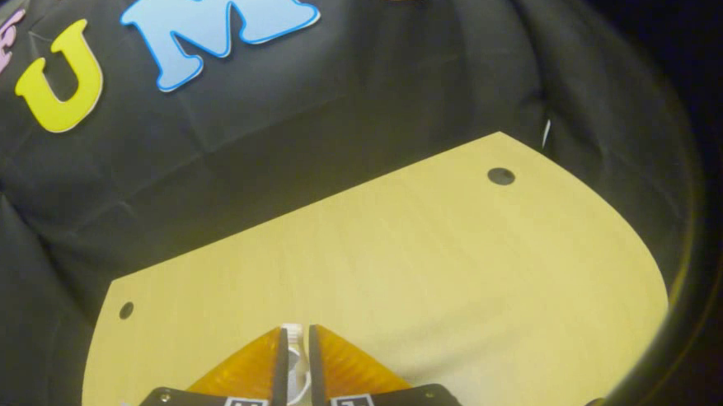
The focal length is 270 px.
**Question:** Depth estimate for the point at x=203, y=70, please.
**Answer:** ~37.1 centimeters

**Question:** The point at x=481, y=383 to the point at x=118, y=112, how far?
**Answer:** ~77.4 centimeters

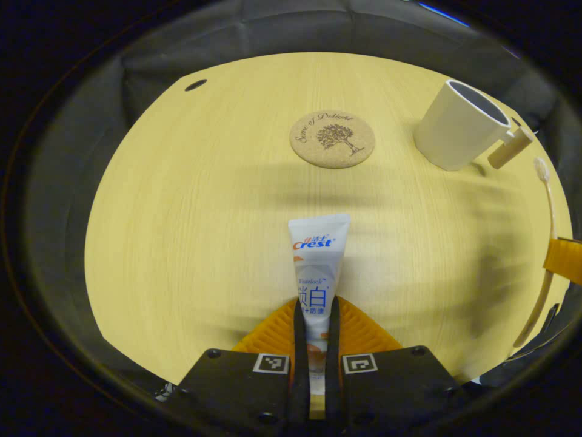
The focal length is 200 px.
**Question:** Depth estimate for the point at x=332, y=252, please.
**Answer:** ~12.3 centimeters

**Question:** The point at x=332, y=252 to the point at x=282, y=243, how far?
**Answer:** ~6.5 centimeters

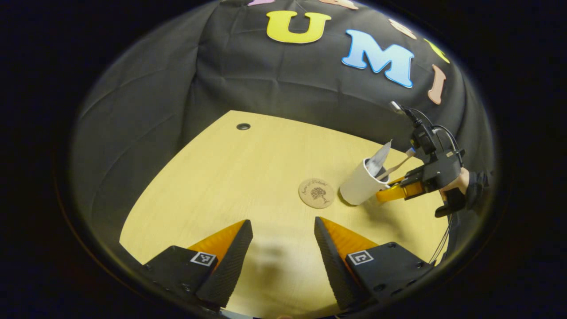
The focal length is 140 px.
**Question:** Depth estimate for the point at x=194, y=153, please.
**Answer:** ~42.6 centimeters

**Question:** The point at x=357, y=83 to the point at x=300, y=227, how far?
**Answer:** ~71.0 centimeters

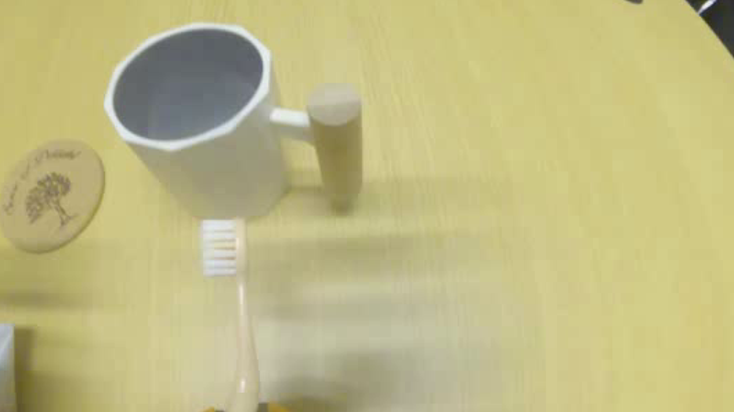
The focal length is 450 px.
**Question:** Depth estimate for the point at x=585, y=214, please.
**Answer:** ~25.9 centimeters

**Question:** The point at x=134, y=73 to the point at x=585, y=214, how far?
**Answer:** ~27.1 centimeters

